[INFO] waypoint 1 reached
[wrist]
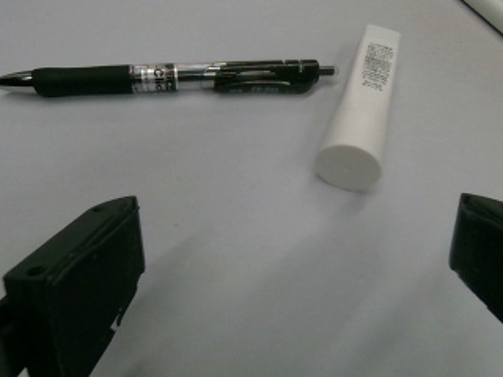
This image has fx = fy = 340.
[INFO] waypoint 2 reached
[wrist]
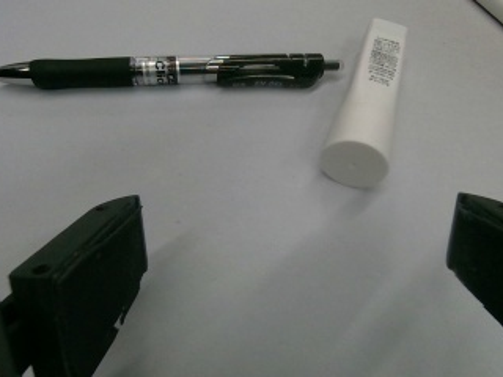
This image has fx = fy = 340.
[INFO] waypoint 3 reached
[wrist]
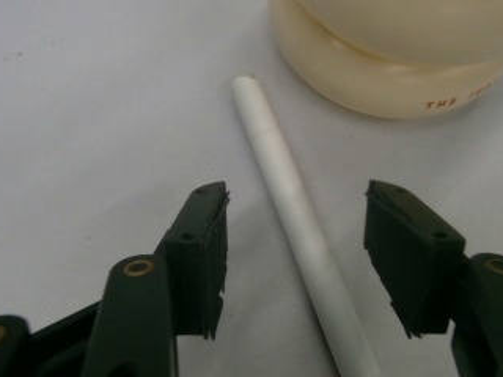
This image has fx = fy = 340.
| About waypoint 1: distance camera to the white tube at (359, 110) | 13.1 cm |
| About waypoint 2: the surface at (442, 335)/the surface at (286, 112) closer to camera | The surface at (442, 335) |
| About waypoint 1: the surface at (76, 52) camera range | 16.8 cm |
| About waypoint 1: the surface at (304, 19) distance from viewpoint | 20.1 cm |
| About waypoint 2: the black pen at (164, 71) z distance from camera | 14.6 cm |
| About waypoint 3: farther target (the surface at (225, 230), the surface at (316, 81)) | The surface at (316, 81) |
